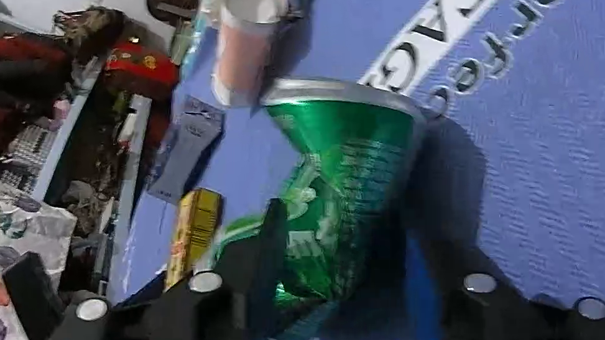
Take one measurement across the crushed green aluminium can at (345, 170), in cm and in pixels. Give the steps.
Physical size ≈ 7.0 cm
Edges: (342, 81), (350, 294)
Apparent size = √((350 - 342)² + (294 - 81)²) = 213 px
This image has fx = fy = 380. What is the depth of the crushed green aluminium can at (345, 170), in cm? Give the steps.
Depth = focal length × physical size / apparent size = 380 × 7.0 / 213 = 12.5 cm
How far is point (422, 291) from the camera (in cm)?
8.4
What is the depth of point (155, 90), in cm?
206.0
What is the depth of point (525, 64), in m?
0.113
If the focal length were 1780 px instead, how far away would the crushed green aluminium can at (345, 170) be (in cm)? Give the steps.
Depth = focal length × physical size / apparent size = 1780 × 7.0 / 213 = 58.5 cm
